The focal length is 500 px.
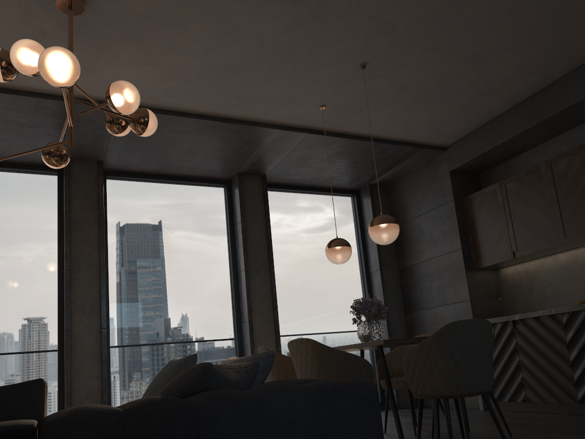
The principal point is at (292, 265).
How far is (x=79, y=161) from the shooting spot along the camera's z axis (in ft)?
17.6

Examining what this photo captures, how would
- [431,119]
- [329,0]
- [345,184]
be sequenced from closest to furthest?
[329,0] < [431,119] < [345,184]

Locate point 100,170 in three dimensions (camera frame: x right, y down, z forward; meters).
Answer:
(-2.06, -1.02, 5.41)

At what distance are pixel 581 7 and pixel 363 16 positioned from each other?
164 cm

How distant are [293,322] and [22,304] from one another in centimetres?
302

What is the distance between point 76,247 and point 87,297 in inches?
20.9

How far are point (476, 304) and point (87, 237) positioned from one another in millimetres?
4326

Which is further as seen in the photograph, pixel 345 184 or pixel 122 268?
pixel 345 184

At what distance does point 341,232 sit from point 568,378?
3345 mm

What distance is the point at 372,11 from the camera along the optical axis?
3.58m

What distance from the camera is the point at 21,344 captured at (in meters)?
5.01

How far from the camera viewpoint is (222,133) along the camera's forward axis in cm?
508

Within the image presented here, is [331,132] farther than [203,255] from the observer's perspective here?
No

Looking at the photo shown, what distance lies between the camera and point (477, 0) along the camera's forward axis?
3.56 meters

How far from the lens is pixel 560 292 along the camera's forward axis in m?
5.24

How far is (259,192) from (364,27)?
2791mm

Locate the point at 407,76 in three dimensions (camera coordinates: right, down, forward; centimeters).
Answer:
(101, -167, 445)

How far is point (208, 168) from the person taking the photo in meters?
5.91

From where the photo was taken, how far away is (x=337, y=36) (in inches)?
150

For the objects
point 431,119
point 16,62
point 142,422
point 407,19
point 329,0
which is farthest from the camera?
point 431,119

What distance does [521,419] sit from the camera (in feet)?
14.9

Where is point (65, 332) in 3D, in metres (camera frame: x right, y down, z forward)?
(-2.21, 0.65, 4.93)

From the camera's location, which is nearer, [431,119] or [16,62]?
[16,62]
